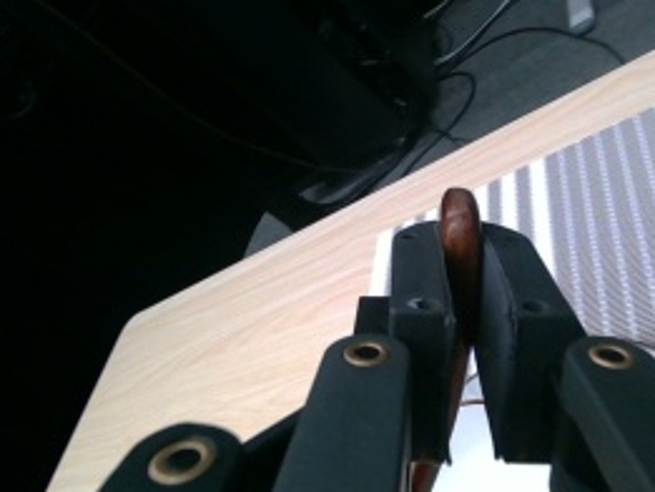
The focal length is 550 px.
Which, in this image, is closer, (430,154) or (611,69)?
(611,69)

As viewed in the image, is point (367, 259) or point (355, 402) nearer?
point (355, 402)

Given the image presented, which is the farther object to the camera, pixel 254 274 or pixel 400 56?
pixel 400 56

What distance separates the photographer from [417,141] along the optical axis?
175.1cm

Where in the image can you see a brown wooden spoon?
(460, 227)

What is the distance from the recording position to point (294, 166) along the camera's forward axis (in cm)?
173.8

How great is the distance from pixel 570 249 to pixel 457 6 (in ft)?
6.810

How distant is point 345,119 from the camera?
1.669 m

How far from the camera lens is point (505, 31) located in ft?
5.752

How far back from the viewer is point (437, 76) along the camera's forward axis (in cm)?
189.1

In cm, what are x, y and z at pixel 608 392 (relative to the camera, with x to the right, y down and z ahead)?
(3.2, 1.7, 5.8)

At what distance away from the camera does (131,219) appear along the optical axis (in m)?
1.517

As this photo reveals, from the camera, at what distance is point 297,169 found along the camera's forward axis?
5.716 ft

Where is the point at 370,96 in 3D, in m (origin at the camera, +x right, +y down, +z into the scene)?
(0.133, -0.455, 1.642)

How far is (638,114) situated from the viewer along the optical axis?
0.309 metres

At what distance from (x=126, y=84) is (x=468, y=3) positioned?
1.324 metres

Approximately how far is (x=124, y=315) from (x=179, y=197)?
1.214ft

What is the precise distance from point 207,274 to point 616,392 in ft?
5.309
